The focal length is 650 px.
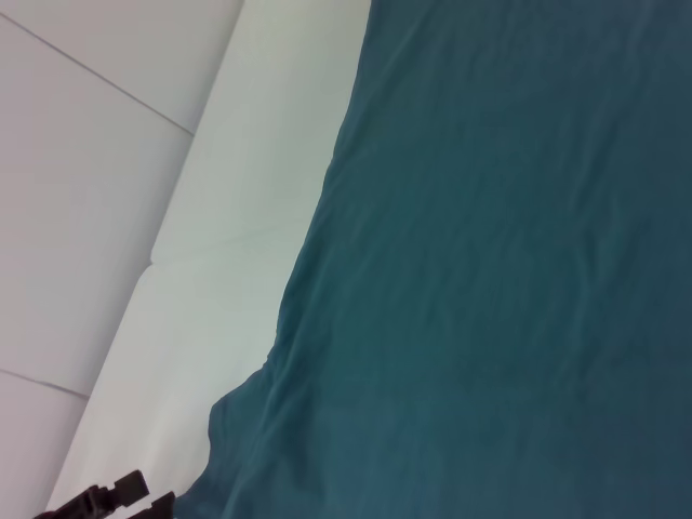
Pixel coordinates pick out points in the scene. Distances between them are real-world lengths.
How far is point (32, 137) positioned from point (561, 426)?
714 millimetres

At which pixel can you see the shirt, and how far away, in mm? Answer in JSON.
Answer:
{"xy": [497, 271], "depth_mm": 388}

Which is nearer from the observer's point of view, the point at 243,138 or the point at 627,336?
the point at 627,336

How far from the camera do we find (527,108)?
0.432 metres

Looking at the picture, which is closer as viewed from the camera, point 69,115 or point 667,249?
point 667,249

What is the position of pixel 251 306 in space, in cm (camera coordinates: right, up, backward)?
(-9.2, -4.1, -59.4)

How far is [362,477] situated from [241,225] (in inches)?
14.02

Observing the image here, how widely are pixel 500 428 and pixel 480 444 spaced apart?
1.4cm

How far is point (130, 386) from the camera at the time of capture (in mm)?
717

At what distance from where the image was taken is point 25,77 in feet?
2.596

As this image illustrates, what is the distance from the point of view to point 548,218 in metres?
0.377

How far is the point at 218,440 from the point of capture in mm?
532

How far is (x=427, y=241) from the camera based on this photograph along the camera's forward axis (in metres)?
0.447

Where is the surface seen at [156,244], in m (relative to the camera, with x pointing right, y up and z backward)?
(-0.255, 0.022, -0.852)

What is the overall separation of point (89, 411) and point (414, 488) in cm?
53.7

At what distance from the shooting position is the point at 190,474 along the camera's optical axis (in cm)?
54.7

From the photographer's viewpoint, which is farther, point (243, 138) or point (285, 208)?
point (243, 138)

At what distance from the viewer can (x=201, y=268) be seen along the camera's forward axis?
2.338ft
